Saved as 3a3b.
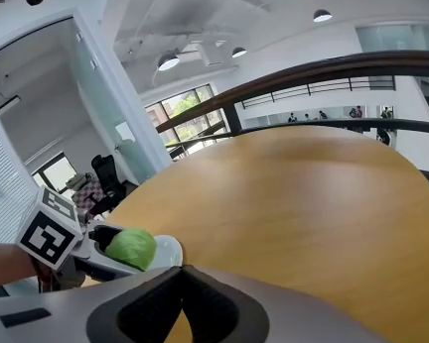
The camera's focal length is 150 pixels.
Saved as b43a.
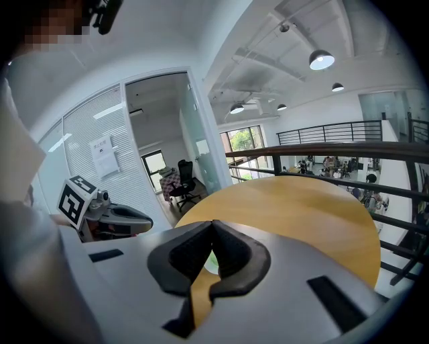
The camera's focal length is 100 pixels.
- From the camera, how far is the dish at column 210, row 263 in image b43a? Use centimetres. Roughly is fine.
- The depth is 27 centimetres.
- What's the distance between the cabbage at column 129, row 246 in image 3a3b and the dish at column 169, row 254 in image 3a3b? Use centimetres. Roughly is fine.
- Straight line: 9 centimetres.
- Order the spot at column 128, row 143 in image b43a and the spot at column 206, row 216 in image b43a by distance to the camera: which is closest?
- Should be the spot at column 206, row 216 in image b43a.
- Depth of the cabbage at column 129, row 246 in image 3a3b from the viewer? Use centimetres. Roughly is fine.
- Depth: 18 centimetres.
